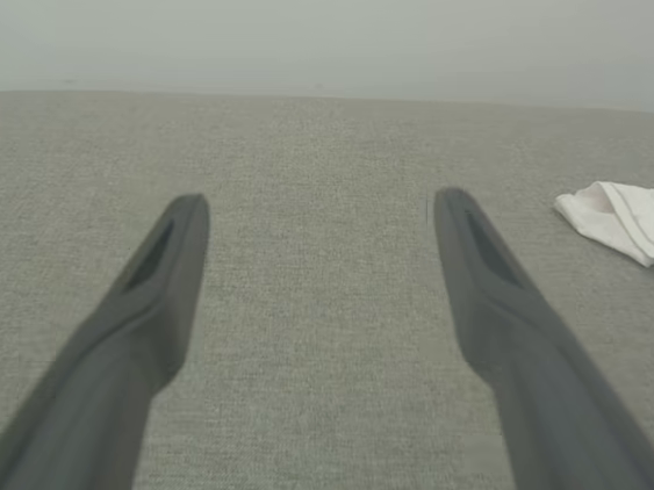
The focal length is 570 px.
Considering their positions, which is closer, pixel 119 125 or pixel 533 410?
pixel 533 410

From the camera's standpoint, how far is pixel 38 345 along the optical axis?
9.81 inches

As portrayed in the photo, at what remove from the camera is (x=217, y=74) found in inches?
23.83

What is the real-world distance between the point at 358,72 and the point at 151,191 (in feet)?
1.105

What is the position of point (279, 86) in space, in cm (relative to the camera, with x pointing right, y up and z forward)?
(-5.3, 17.3, 61.2)

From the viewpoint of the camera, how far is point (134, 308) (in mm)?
79

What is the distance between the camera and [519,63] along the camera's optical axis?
59.1 cm

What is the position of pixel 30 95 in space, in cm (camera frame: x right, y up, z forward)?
(-23.7, 11.9, 45.2)

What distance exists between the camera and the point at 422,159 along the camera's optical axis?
36.6 centimetres

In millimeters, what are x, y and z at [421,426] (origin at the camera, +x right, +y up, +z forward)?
(36, -68, 225)

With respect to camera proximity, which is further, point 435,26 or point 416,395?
point 435,26

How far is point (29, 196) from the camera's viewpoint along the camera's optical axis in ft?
1.072

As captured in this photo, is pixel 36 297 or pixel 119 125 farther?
pixel 119 125

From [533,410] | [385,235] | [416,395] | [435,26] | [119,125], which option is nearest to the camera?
[533,410]

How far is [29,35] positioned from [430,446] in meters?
0.585

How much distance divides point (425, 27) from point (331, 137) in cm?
25.3

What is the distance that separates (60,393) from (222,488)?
152 mm

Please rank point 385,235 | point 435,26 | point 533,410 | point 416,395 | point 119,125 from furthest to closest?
point 435,26 > point 119,125 > point 385,235 > point 416,395 > point 533,410

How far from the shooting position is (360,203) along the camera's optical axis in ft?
1.071

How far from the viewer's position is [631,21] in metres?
0.560

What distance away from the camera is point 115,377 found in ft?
0.240

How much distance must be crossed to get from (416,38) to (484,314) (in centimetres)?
54.9

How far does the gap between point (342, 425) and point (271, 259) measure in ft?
0.312
